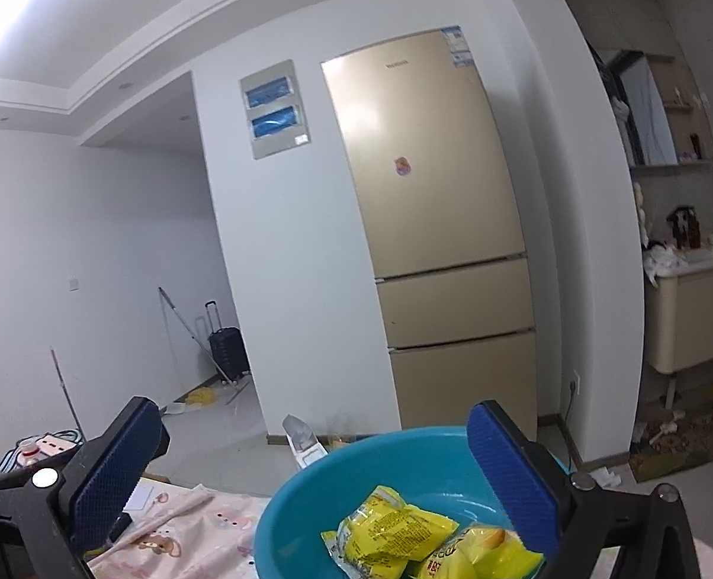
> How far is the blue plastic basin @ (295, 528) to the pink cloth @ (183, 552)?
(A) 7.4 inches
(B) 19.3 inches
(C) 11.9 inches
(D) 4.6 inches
(A)
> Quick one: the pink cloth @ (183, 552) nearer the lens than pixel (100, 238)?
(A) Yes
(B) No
(A)
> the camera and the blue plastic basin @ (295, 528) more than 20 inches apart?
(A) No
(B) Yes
(A)
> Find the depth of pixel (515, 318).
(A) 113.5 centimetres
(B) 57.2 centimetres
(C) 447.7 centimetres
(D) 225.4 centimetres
(A)
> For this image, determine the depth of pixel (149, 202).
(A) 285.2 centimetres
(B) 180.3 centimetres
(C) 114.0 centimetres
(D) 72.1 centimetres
(A)
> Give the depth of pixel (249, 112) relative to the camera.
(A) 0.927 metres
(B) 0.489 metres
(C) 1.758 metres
(C)
